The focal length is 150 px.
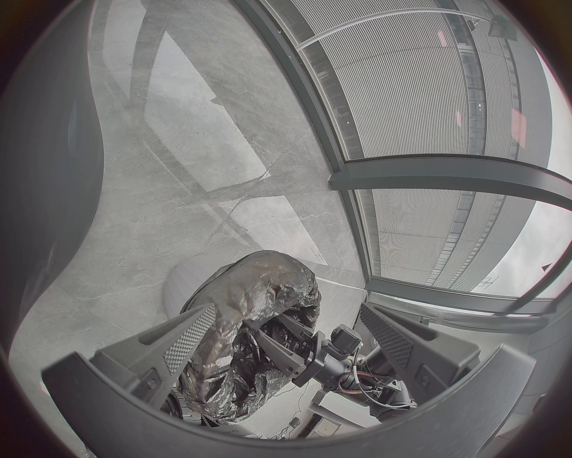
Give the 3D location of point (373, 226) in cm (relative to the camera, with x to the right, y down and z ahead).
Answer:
(64.5, -2.5, 105.4)

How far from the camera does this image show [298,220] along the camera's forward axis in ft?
1.94

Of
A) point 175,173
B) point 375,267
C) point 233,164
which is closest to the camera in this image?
point 175,173

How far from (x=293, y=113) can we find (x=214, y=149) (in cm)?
37.8

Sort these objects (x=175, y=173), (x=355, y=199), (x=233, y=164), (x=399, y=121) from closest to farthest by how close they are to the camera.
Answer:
(x=175, y=173) < (x=233, y=164) < (x=399, y=121) < (x=355, y=199)

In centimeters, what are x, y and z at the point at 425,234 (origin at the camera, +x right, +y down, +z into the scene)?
(98.6, 3.5, 86.3)

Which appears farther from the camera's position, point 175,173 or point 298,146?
point 298,146

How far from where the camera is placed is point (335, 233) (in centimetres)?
84.9

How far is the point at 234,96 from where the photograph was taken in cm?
33.5

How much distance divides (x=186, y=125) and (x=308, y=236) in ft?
1.83

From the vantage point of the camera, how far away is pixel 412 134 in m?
0.48

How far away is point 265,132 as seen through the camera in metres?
0.43

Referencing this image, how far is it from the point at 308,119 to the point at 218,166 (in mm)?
489

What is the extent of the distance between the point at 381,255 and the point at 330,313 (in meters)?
0.76

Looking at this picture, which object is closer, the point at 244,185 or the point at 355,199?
the point at 244,185

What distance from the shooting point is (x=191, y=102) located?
26.0 centimetres

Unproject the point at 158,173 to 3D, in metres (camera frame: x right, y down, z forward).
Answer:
(-0.257, -0.114, 0.245)

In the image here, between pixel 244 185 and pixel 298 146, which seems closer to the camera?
pixel 244 185

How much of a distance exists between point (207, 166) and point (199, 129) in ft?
0.30

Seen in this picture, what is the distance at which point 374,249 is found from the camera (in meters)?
1.26

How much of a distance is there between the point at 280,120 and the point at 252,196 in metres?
0.30

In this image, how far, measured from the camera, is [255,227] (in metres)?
0.44

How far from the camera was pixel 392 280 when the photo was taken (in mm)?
1512
